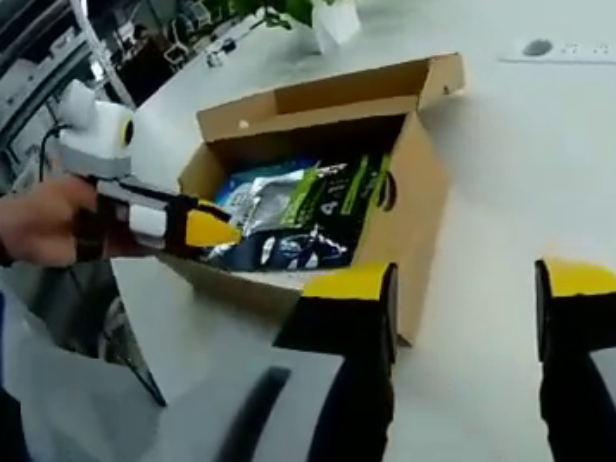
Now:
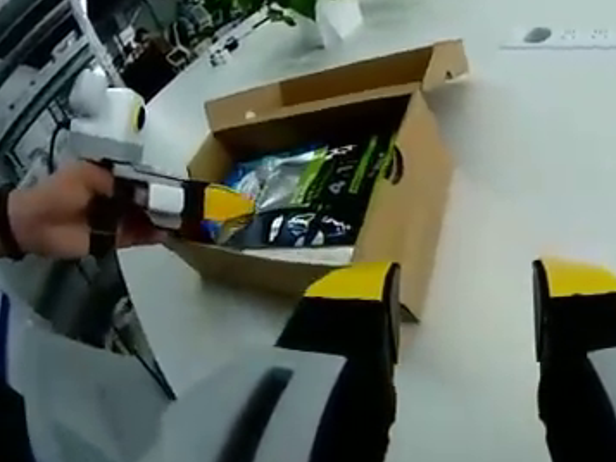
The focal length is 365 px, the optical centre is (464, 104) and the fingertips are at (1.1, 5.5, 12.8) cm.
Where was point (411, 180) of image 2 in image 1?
[405, 202]
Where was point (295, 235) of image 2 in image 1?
[288, 257]
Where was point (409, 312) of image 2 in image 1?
[403, 338]
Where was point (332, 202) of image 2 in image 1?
[325, 223]
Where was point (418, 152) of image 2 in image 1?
[412, 172]
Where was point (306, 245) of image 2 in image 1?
[299, 268]
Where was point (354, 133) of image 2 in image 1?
[347, 149]
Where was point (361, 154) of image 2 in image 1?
[353, 173]
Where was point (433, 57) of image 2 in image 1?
[431, 71]
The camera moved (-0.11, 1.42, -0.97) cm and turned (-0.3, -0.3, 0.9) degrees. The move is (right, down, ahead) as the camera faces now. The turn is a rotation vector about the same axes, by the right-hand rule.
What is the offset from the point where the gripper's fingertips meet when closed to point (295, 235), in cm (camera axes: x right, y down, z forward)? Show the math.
In image 1: (288, 257)
Lens distortion: too large to triangulate
Estimated depth ~ 23.0 cm
Right of the camera ~ -12.1 cm
Down from the camera ~ 9.4 cm
Offset = (right, down, depth) - fingertips = (-12.1, 9.4, 23.0) - (1.1, 5.5, 12.8) = (-13.2, 3.9, 10.2) cm
Is that point where the fingertips would close? no
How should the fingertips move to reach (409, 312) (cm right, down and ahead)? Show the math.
In image 1: (403, 338)
Lens distortion: too large to triangulate
Estimated depth ~ 21.7 cm
Right of the camera ~ -3.7 cm
Down from the camera ~ 14.2 cm
Offset = (right, down, depth) - fingertips = (-3.7, 14.2, 21.7) - (1.1, 5.5, 12.8) = (-4.8, 8.7, 8.9) cm
Is that point where the fingertips would close? no
